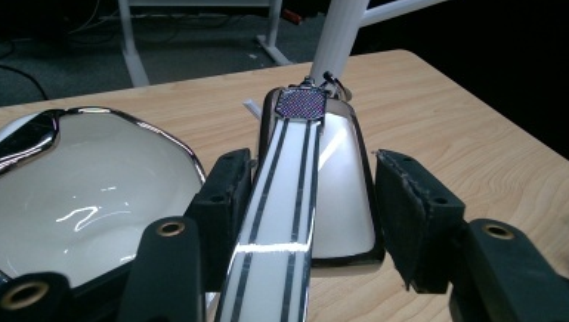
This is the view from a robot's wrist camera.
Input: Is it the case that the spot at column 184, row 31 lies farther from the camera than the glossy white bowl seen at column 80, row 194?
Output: yes
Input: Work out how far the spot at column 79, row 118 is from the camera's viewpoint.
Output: 19.6 cm
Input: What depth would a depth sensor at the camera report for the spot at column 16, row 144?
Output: 15.9 cm
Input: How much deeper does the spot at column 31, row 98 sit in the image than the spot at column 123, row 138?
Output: 105.9 cm
